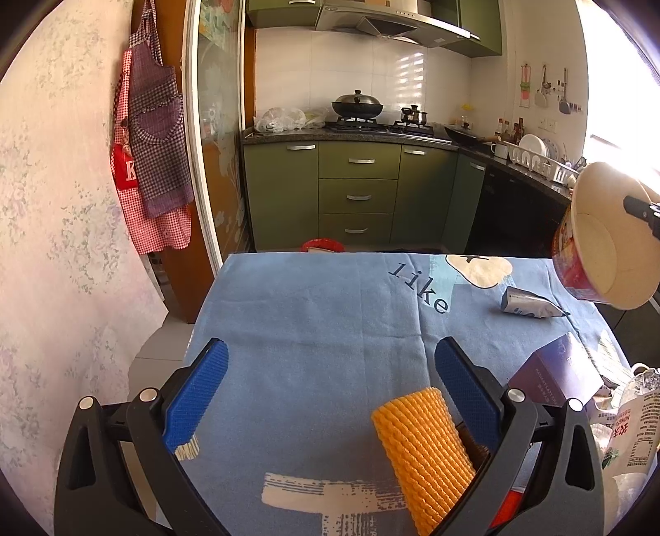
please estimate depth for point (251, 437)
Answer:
Close to 162 millimetres.
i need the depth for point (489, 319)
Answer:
It's roughly 262 millimetres from the lens.
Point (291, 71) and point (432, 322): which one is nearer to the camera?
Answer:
Point (432, 322), it seems.
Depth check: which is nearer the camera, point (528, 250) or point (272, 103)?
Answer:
Point (528, 250) sits closer.
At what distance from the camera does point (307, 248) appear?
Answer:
It's about 1360 millimetres away.
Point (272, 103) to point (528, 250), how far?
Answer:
Approximately 1758 millimetres.
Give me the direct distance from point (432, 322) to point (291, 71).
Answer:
About 1812 millimetres.
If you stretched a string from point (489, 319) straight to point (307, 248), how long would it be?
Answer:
They're about 1155 millimetres apart.
